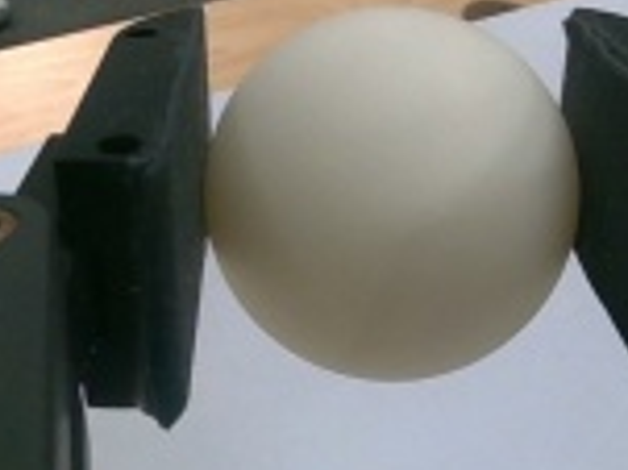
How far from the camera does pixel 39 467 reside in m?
0.056

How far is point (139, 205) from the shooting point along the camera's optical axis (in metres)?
0.080

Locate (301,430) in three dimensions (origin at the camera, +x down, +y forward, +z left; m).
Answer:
(0.068, 0.323, 0.004)

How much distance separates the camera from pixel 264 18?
1.743 feet

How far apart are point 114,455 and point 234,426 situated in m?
0.042

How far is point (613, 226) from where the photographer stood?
0.098 m

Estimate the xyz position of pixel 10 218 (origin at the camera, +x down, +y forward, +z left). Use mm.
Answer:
(-2, 78, 26)

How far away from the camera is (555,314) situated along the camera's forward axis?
0.372m

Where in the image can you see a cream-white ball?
(393,185)

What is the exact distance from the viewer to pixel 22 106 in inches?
17.91

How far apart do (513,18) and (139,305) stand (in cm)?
47.5

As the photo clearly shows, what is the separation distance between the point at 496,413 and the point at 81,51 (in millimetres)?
298

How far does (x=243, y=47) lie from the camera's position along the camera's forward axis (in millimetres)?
511

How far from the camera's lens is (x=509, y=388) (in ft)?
1.131
